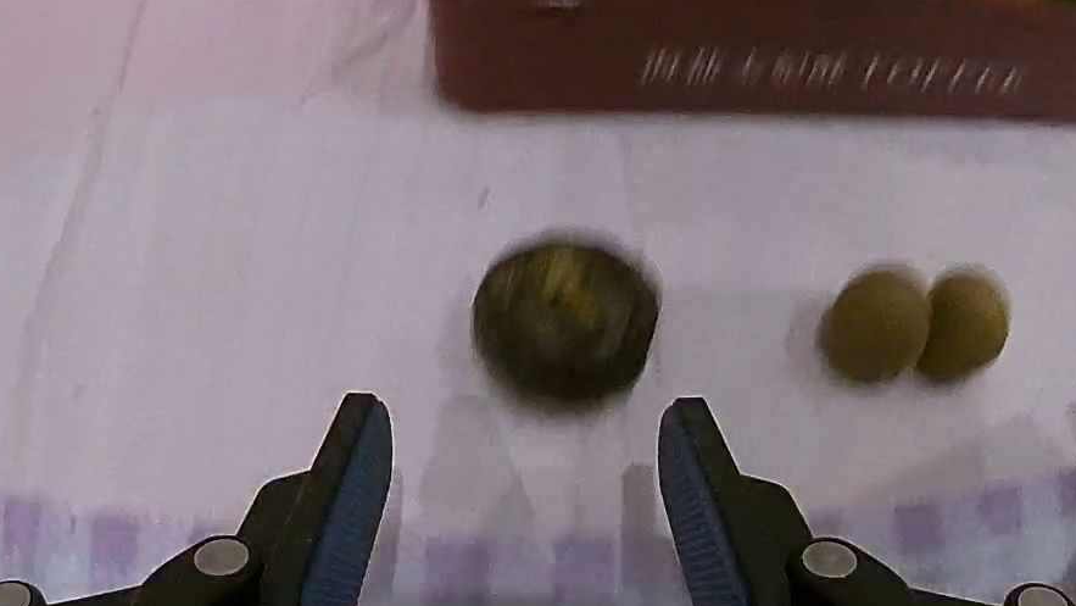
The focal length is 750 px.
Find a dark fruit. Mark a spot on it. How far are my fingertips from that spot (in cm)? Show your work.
Where the fingertips would meet: at (519, 412), depth ≈ 13.1 cm
Dark fruit: at (567, 323), depth ≈ 14.2 cm
Forward = object depth - fingertip depth = 14.2 - 13.1 = 1.1 cm
Right of the fingertips ≈ 0.9 cm
Down from the fingertips ≈ -1.4 cm
Total distance = √(forward² + right² + down²) = √(1.1² + 0.9² + (-1.4)²) = 2.0 cm
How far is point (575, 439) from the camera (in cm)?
15.4
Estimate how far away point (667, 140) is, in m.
0.20
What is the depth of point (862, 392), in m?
0.16
